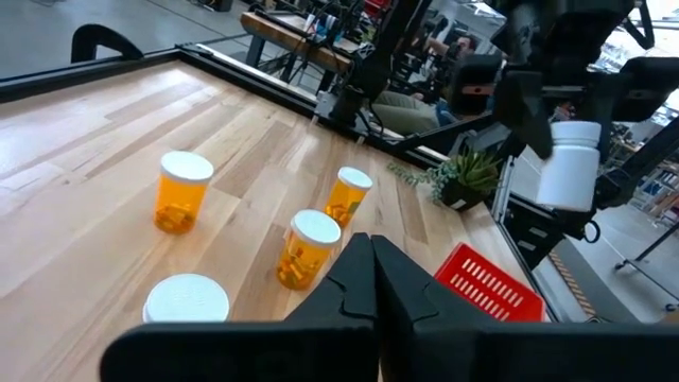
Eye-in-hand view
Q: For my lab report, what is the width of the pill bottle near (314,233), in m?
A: 0.042 m
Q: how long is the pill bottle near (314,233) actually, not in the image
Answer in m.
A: 0.077 m
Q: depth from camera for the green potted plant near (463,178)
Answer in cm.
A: 61.0 cm
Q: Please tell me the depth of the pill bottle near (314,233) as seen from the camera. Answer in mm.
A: 306 mm
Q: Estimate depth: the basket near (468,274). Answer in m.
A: 0.391 m
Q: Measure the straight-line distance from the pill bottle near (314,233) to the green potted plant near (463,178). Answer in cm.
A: 39.2 cm
